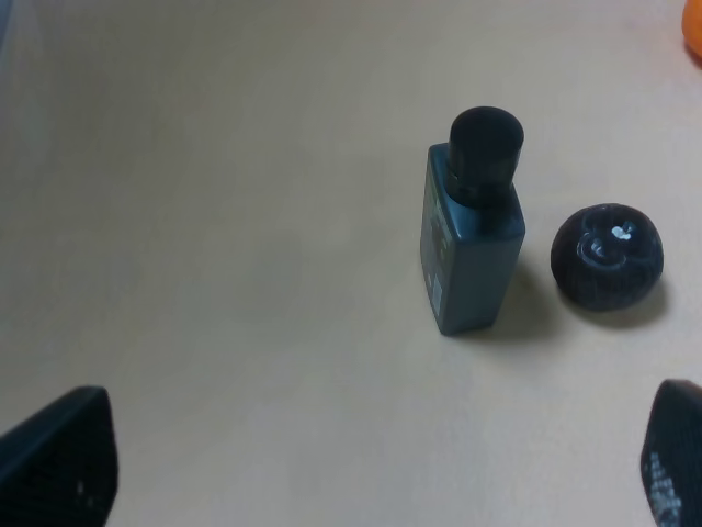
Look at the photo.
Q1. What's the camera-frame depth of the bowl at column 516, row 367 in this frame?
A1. This image doesn't seem to have a bowl in it.

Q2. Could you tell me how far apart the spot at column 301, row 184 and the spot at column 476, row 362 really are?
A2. The segment joining the spot at column 301, row 184 and the spot at column 476, row 362 has a length of 16.8 cm.

